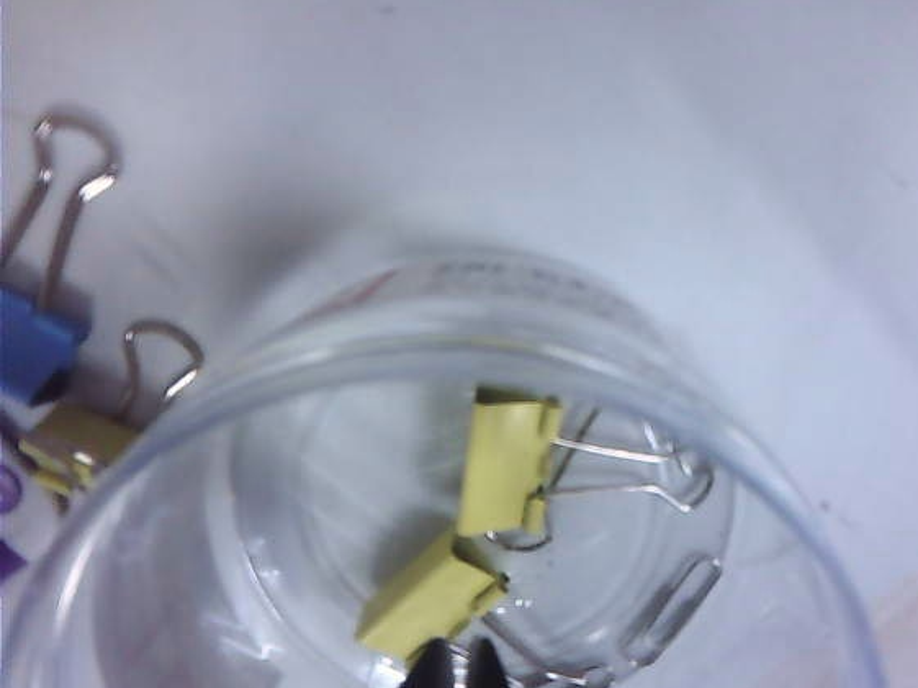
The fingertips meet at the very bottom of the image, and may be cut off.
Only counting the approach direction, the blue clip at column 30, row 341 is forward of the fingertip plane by 47 mm.
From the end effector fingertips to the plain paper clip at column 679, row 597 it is 66 mm.
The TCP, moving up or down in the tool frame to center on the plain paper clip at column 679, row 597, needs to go 34 mm down.
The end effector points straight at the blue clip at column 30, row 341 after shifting 77 mm to the left and 21 mm up.
